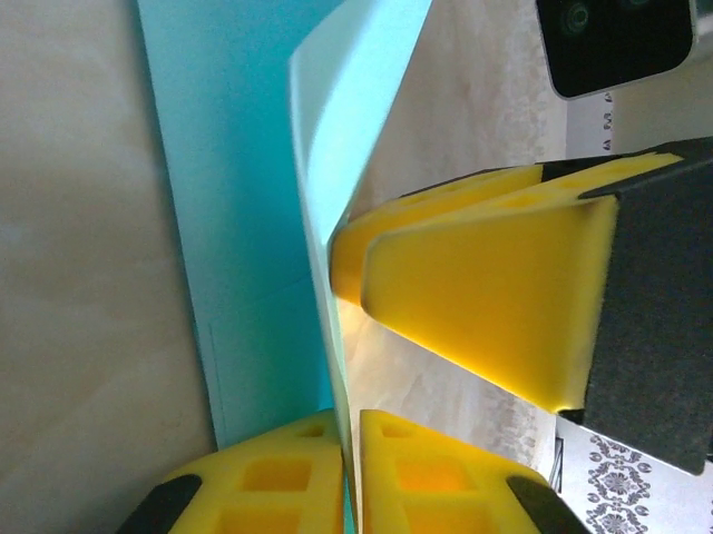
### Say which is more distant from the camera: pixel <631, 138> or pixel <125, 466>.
pixel <631, 138>

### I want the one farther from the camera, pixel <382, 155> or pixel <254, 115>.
pixel <382, 155>

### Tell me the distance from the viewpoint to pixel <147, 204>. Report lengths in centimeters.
roughly 6.6 cm

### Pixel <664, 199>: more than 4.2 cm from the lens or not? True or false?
true

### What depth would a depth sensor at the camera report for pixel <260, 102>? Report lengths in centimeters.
roughly 8.5 cm

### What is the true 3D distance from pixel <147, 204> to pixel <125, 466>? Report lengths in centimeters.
roughly 3.9 cm

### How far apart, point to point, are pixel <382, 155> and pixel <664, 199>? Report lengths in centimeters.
roughly 7.6 cm

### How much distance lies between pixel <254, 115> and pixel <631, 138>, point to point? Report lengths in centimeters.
roughly 11.0 cm

